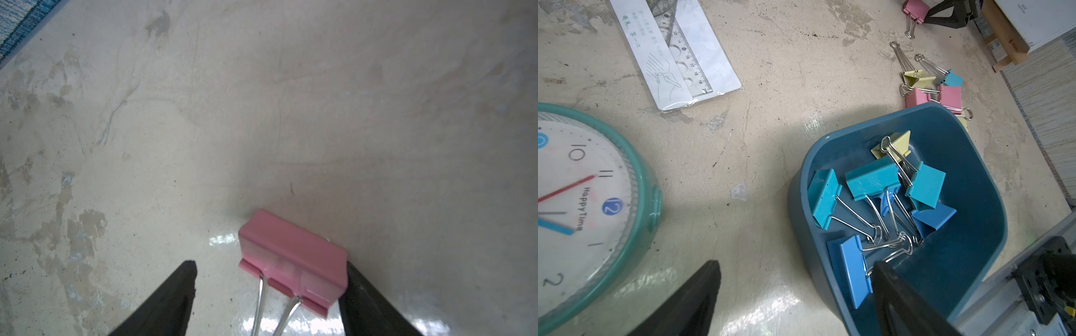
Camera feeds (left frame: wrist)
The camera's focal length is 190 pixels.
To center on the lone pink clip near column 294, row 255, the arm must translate right.
